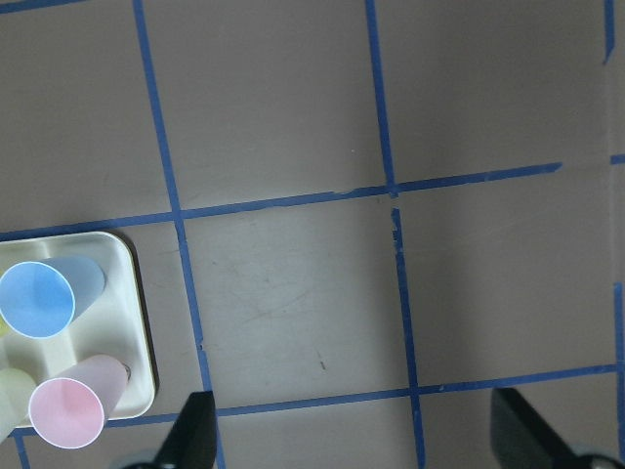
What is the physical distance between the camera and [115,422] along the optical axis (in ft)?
1.78

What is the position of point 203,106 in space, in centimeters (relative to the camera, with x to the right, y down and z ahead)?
(-11.9, -13.8, 48.4)

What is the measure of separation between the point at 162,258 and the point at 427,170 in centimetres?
31.0

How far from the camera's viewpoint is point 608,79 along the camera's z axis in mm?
475

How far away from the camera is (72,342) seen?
1.723 feet

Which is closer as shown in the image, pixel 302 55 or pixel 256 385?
pixel 302 55

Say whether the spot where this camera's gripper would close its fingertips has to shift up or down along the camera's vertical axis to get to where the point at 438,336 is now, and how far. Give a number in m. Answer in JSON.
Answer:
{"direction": "down", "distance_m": 0.058}

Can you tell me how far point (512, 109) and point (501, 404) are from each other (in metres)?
0.42

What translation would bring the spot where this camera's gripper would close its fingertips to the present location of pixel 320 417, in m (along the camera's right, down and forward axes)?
(-0.006, 0.158, 0.378)

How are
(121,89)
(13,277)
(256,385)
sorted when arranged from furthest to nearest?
(256,385), (121,89), (13,277)

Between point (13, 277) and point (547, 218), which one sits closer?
point (13, 277)

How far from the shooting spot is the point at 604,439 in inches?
21.17

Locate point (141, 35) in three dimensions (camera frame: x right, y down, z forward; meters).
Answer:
(-0.182, -0.210, 0.473)

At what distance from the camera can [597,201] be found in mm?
495

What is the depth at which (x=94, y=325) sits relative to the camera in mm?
521

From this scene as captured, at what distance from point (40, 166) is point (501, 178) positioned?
50.4 cm

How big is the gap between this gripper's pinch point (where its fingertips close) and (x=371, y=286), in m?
0.36

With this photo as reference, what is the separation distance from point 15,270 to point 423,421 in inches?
18.51

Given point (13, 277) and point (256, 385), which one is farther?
point (256, 385)

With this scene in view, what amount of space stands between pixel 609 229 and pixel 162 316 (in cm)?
51.2

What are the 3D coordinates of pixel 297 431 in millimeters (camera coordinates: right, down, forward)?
(-21, 233, 541)

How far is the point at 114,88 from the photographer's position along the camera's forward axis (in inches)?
18.97

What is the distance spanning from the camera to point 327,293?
1.687 ft

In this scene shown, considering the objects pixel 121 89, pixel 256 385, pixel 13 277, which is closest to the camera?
pixel 13 277

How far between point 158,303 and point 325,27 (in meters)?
0.35

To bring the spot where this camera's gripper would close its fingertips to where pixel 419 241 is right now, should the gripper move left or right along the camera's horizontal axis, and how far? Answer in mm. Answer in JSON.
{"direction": "right", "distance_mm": 103}

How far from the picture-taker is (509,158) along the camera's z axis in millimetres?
488
